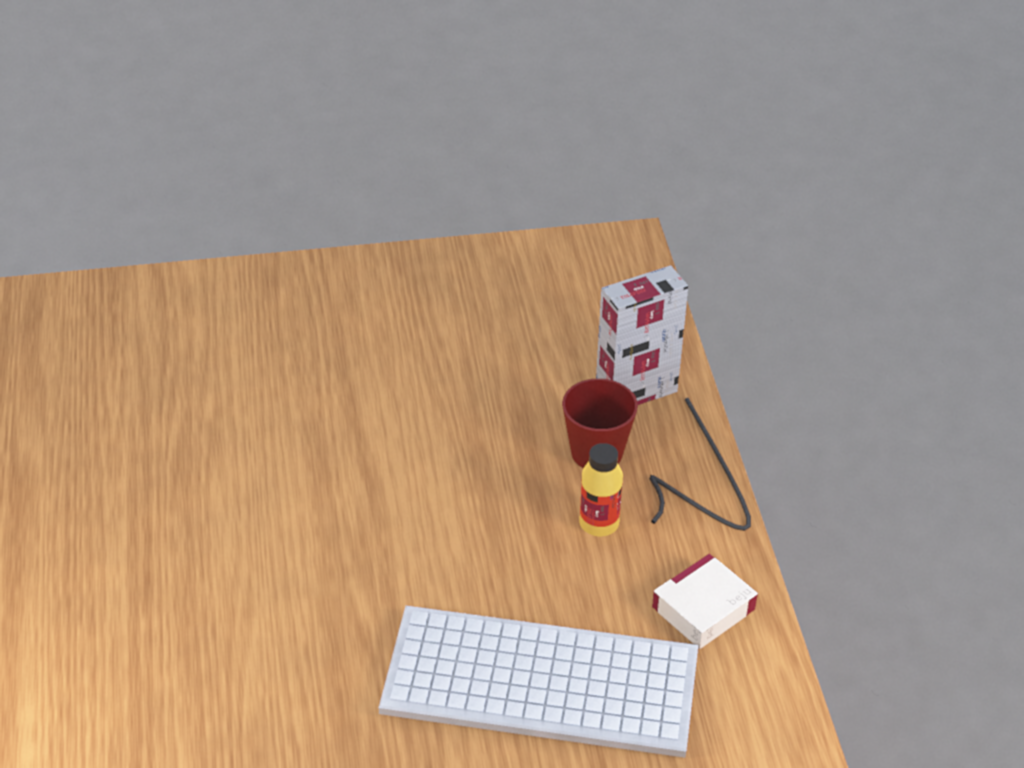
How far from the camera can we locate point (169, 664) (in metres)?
1.829

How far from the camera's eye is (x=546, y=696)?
1.789 metres

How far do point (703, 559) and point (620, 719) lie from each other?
0.215m

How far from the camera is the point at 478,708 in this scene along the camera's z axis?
177.4cm

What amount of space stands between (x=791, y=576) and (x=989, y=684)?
341 mm

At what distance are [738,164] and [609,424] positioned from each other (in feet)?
5.508

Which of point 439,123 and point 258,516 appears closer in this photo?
point 258,516

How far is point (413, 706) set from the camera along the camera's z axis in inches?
70.02

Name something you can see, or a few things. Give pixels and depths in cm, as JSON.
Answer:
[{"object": "box", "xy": [704, 600], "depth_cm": 186.1}]

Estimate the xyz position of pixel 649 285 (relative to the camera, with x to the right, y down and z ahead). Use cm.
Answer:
(15.1, -10.8, 200.8)

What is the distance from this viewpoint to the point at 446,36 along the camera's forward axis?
12.945ft

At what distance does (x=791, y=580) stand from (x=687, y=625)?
1.035 metres

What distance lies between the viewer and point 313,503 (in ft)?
6.527

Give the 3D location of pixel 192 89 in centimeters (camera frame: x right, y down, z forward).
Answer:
(-66.4, -61.2, 379.1)

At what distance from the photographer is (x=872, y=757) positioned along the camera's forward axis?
2.611 m

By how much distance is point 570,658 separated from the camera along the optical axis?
1.819 m

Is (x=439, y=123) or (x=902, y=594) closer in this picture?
(x=902, y=594)

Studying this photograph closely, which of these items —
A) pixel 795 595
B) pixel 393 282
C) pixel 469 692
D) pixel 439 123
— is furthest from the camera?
pixel 439 123
